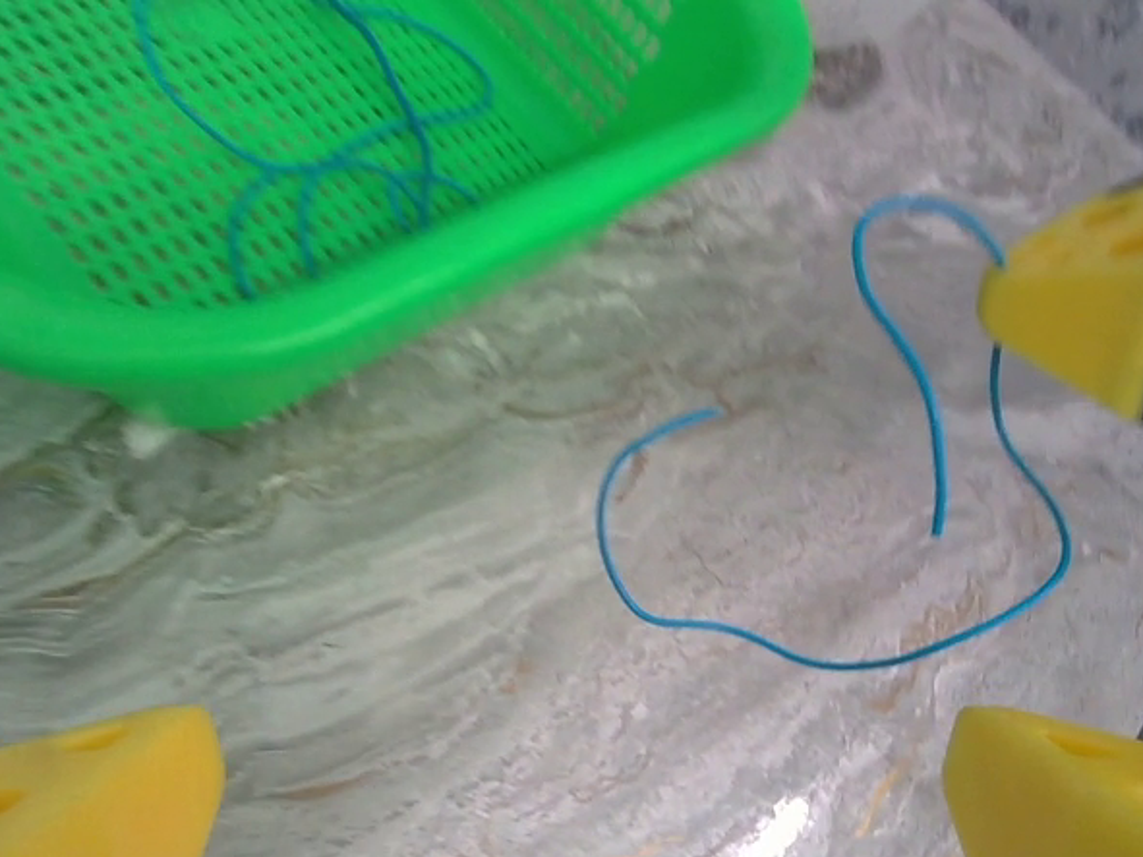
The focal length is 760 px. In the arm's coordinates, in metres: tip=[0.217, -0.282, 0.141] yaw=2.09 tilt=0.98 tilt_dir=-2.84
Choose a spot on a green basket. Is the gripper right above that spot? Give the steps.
Green basket: pixel (86, 213)
Spot straight below the gripper: (432, 814)
Gap right in the picture ≈ -0.126 m
Gap up in the picture ≈ 0.165 m
Picture right, in the arm's axes = (cos(yaw), sin(yaw)) = (cos(2.09), sin(2.09)) = (-0.496, 0.868)
Picture up, in the arm's axes = (-sin(yaw), cos(yaw)) = (-0.868, -0.496)
Move = gap right × picture right + gap up × picture up = -0.126 × (-0.496, 0.868) + 0.165 × (-0.868, -0.496) = (-0.081, -0.191) m
Target = tip + move = (0.217, -0.282) + (-0.081, -0.191) = (0.136, -0.473) m
Distance to move = √((-0.081)² + (-0.191)²) = 0.207 m
Lined up (within 0.02 m)? 0.207 ≥ 0.02, so no
